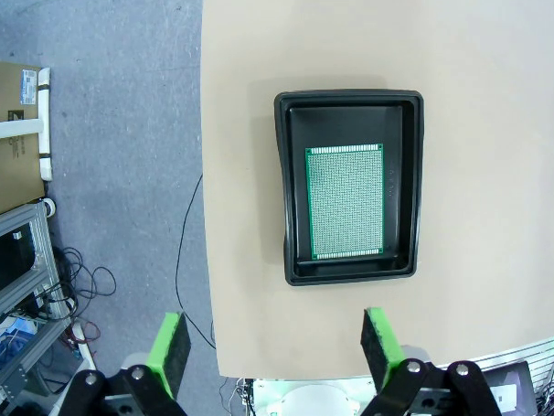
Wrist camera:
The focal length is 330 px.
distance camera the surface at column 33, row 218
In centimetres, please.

109.1 centimetres

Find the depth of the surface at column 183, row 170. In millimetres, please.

1218 millimetres

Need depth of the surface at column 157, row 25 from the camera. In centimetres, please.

106.6 centimetres

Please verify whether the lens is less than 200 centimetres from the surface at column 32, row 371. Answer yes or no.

yes

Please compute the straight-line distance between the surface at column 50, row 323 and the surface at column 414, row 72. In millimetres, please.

1608 millimetres

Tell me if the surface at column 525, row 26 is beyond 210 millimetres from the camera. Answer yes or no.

yes

